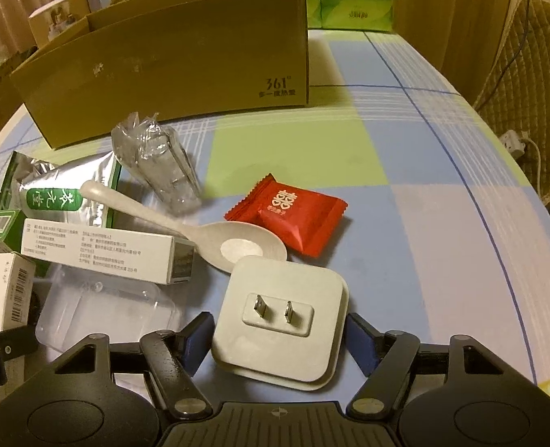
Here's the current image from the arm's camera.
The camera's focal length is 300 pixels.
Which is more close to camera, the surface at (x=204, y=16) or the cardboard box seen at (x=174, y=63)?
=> It's the surface at (x=204, y=16).
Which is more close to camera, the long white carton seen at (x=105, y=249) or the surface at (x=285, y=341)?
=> It's the surface at (x=285, y=341).
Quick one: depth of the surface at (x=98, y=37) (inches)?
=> It's 8.6 in away.
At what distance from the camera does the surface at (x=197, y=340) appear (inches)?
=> Its depth is about 4.3 in.
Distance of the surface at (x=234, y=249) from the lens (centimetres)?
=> 19.5 cm from the camera.
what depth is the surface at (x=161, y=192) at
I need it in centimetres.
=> Its depth is about 21.7 cm.
